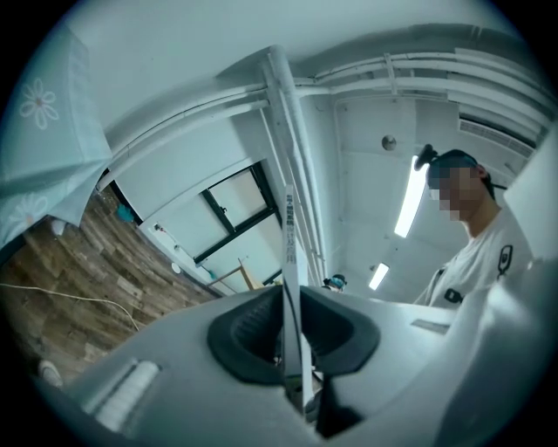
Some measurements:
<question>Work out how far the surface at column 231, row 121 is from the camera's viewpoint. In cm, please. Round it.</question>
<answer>Maybe 51 cm.</answer>
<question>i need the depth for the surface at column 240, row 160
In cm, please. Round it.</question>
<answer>65 cm from the camera.</answer>
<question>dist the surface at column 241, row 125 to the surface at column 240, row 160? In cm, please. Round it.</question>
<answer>Roughly 18 cm in a straight line.</answer>
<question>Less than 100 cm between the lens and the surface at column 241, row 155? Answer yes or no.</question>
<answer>Yes</answer>
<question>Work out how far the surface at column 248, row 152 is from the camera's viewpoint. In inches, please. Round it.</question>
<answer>The camera is 26 in from the surface at column 248, row 152.</answer>
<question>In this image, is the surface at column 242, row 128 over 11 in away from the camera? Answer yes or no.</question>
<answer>Yes</answer>
